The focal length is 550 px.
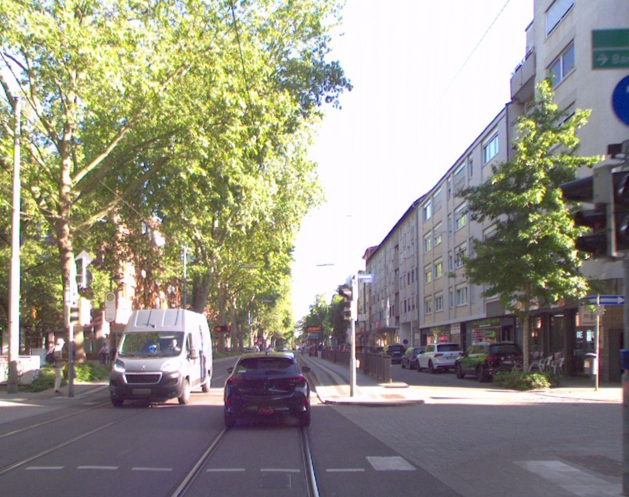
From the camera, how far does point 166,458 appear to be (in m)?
7.07

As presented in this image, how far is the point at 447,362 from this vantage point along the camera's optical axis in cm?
2915

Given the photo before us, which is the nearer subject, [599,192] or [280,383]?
[599,192]

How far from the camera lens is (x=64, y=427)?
32.1ft

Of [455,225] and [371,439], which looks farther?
[455,225]

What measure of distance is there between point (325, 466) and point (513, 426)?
15.8 feet

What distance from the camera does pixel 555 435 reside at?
28.9 feet

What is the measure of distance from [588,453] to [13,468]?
25.2 ft

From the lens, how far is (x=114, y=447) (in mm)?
7682

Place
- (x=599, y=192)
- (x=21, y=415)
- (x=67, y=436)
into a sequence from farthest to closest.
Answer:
(x=21, y=415) > (x=67, y=436) > (x=599, y=192)

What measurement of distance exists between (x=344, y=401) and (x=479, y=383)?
10.0m

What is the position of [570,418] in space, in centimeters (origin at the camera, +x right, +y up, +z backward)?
(513, -343, -1115)

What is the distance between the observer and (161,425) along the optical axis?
990cm

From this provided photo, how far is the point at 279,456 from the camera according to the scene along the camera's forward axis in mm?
7288

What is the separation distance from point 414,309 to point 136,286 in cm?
3592

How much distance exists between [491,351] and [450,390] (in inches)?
233

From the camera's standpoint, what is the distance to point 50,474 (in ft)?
19.9

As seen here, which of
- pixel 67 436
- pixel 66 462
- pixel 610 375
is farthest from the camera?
pixel 610 375

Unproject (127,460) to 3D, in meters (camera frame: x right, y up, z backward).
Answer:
(-2.52, -2.79, -6.78)

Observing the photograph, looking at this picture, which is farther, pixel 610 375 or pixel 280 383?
pixel 610 375

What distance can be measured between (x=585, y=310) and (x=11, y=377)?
21518 millimetres

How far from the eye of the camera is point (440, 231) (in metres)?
47.7

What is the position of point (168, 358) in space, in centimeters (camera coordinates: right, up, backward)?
(-395, -289, -1407)
